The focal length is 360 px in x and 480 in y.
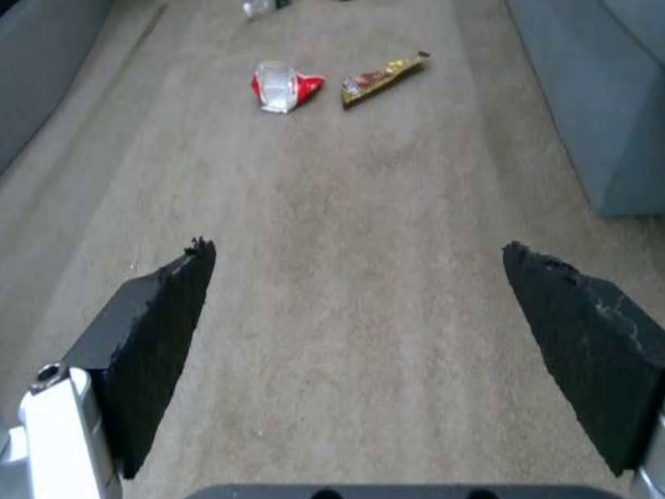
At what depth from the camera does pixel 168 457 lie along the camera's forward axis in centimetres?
43.3

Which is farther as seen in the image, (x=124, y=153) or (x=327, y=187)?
(x=124, y=153)

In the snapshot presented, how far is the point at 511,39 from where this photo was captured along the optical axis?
76.3cm

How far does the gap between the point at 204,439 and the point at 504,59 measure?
753 millimetres

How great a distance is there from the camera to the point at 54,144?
908mm

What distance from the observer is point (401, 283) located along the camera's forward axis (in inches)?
19.69

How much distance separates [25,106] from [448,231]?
1089mm

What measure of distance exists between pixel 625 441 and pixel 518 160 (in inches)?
22.57

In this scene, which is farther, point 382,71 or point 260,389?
point 382,71

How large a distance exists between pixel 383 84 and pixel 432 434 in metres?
0.558

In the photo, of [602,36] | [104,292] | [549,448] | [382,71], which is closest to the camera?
[549,448]

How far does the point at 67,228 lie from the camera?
71.2 cm

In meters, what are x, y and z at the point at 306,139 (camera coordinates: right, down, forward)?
(-0.053, -0.165, 0.715)

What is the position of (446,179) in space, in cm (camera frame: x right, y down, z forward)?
(18.7, -8.6, 58.6)

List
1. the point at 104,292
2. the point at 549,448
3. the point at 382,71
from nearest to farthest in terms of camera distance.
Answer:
the point at 549,448, the point at 104,292, the point at 382,71

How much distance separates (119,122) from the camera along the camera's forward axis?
0.903m

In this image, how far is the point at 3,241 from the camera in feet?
2.399

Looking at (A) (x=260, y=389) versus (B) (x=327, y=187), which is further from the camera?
(B) (x=327, y=187)

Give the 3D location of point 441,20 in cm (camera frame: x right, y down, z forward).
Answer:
(26.4, -41.7, 86.3)

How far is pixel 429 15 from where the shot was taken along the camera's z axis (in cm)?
88.8

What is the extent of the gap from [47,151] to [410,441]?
1019 mm

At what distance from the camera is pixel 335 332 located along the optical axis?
480 millimetres

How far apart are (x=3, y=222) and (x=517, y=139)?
1049 millimetres
